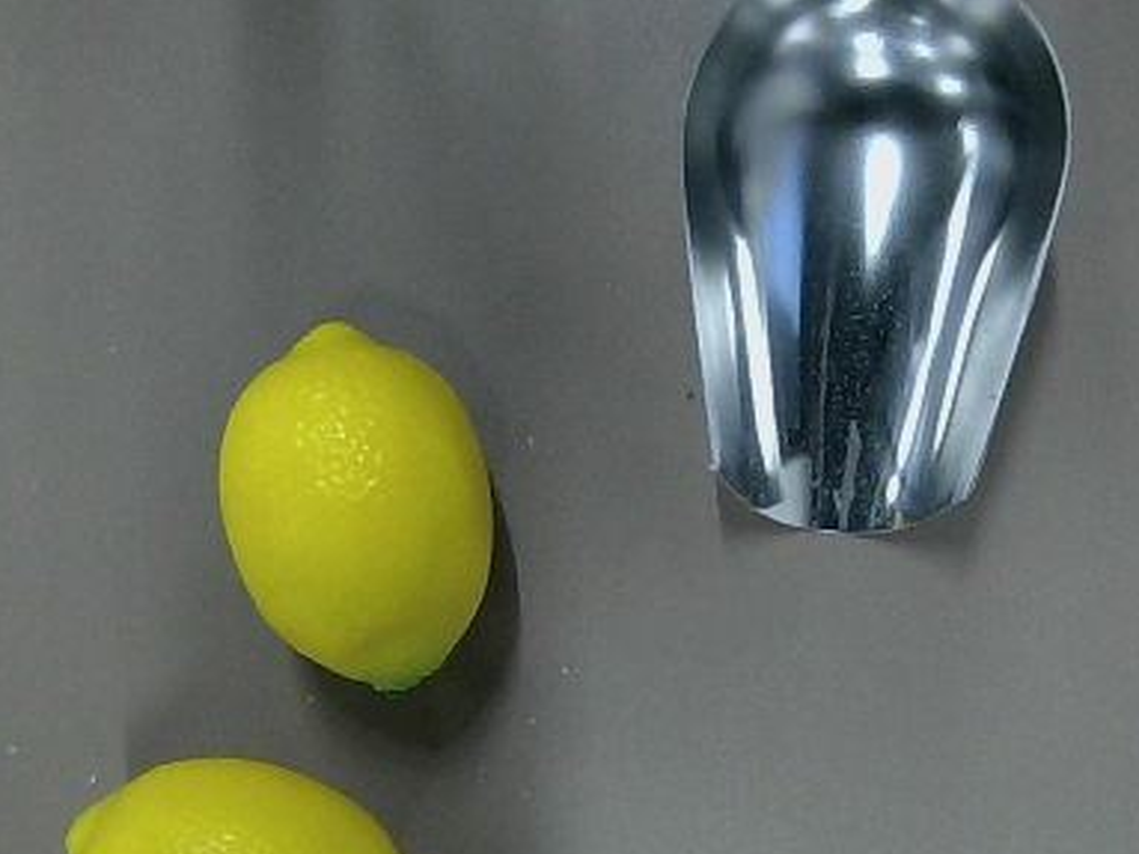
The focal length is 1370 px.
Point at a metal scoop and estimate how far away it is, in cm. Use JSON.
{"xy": [875, 105], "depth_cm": 34.8}
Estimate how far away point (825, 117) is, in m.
0.35
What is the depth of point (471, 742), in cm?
38.7
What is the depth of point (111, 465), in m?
0.39
